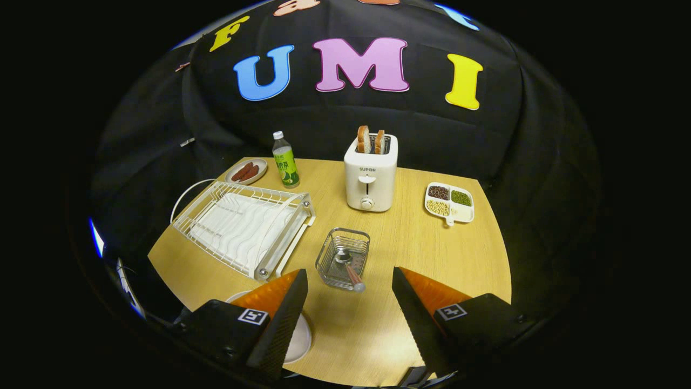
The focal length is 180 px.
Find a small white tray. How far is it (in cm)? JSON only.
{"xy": [461, 212], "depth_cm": 40.4}
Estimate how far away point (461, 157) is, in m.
0.64
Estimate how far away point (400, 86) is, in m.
0.48
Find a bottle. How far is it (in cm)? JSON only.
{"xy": [282, 149], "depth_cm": 46.0}
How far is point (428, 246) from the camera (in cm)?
34.6
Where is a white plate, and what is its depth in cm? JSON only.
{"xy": [257, 161], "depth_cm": 70.0}
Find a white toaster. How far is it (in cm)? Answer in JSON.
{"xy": [370, 168], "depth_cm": 35.6}
